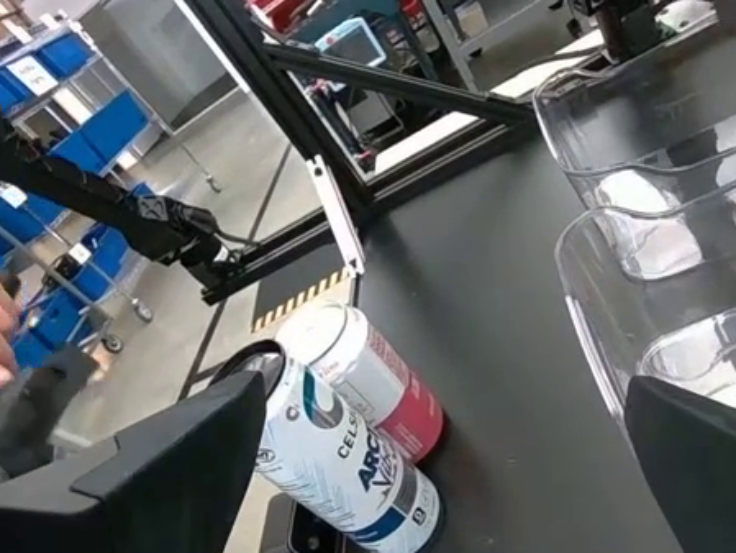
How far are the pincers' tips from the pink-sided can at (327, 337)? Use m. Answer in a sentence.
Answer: Measured from the fingertips, the pink-sided can at (327, 337) is 0.21 meters away.
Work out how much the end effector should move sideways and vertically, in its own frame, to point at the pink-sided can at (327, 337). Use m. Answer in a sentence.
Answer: To center the pink-sided can at (327, 337) on the tool axis, the gripper moves 0.05 meters left and 0.07 meters down.
